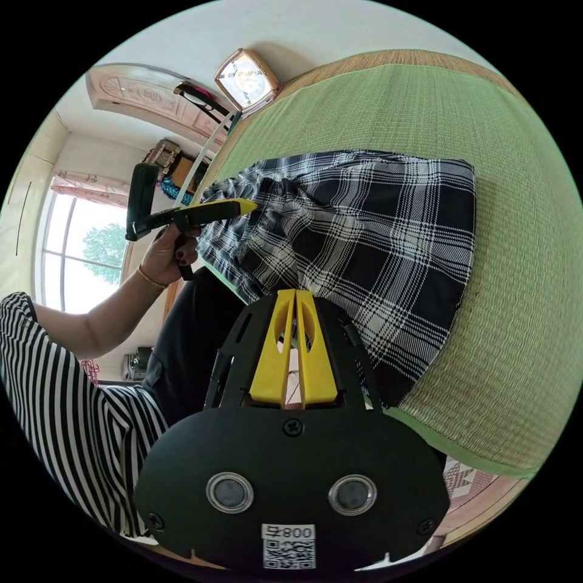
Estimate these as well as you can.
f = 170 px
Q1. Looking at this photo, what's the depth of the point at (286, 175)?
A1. 0.245 m

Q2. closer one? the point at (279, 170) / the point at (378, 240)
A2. the point at (378, 240)

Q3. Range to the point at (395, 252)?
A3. 0.121 m

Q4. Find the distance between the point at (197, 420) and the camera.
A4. 0.043 m

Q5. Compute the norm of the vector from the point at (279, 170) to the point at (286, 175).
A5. 0.032 m

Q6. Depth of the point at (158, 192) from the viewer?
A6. 1.767 m

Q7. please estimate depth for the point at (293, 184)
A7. 0.210 m

